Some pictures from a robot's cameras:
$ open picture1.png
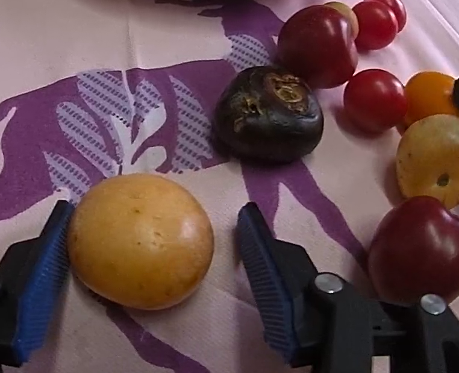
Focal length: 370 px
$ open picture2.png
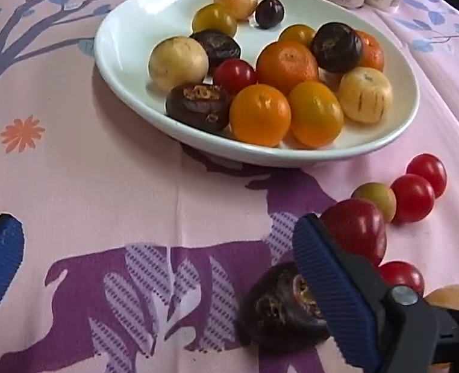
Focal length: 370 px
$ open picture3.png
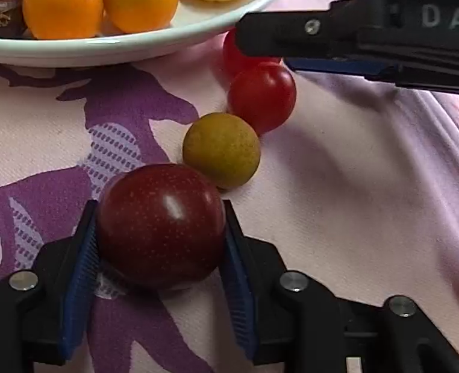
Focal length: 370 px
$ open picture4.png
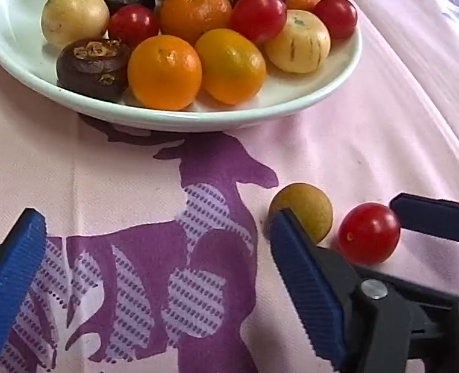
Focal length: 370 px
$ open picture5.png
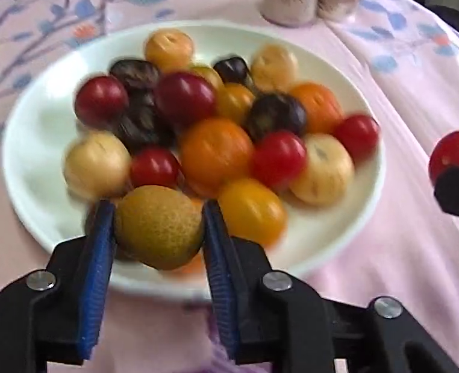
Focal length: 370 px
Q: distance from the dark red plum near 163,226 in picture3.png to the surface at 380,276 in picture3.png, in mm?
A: 95
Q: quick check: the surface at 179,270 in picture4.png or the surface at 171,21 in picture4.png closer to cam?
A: surface at 179,270 in picture4.png
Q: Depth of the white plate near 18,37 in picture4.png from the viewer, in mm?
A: 186
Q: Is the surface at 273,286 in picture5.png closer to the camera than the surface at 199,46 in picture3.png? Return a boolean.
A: true
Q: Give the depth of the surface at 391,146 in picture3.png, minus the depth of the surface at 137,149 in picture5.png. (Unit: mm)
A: -51
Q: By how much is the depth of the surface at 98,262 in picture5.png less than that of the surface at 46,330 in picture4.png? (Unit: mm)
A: 33
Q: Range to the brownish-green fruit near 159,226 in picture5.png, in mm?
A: 107
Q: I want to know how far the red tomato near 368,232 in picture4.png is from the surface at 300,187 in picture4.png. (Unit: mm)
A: 37
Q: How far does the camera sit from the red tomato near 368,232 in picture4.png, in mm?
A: 154
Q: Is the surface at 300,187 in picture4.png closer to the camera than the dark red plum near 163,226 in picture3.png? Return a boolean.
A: false
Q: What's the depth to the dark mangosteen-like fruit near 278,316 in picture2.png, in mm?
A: 150
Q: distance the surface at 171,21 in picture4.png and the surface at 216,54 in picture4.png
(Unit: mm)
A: 41
